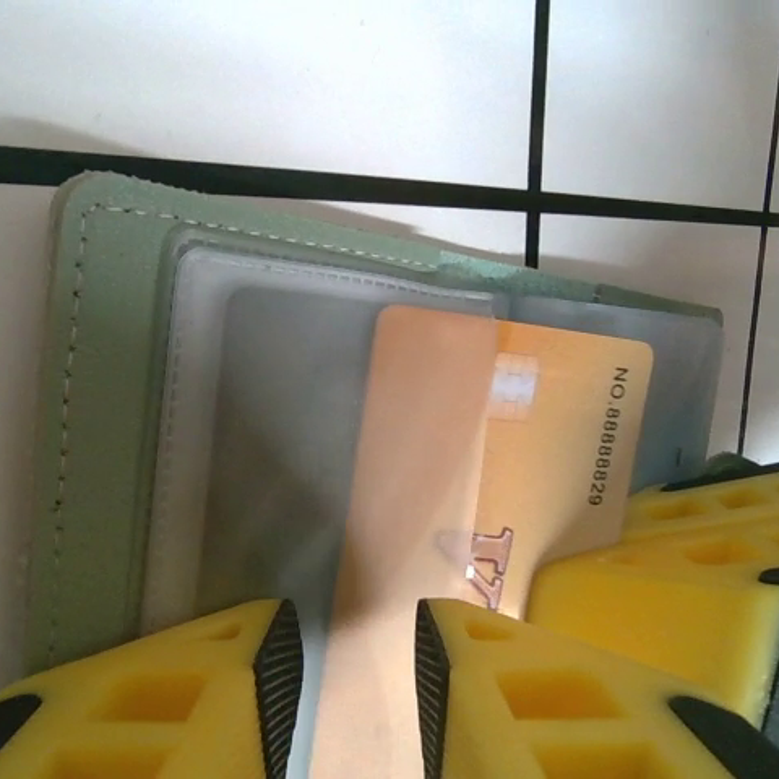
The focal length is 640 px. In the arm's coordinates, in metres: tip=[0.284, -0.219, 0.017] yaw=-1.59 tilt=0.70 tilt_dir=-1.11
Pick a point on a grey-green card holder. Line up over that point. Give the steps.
Grey-green card holder: at (112, 408)
Spot straight below the gripper: (340, 618)
Error right in the picture: about -0.031 m
Error up in the picture: about 0.035 m
Picture right, in the arm's axes = (cos(yaw), sin(yaw)) = (cos(-1.59), sin(-1.59)) = (-0.019, -1.000)
Picture up, in the arm's axes = (-sin(yaw), cos(yaw)) = (1.000, -0.019)
Move = error right * picture right + error up * picture up = -0.031 * (-0.019, -1.000) + 0.035 * (1.000, -0.019) = (0.036, 0.030) m
Goal = tip + move = (0.284, -0.219) + (0.036, 0.030) = (0.320, -0.189) m
Length of the move = sqrt(0.036^2 + 0.030^2) = 0.047 m
Lined up to begin with (within 0.02 m)? 0.047 >= 0.02, so no
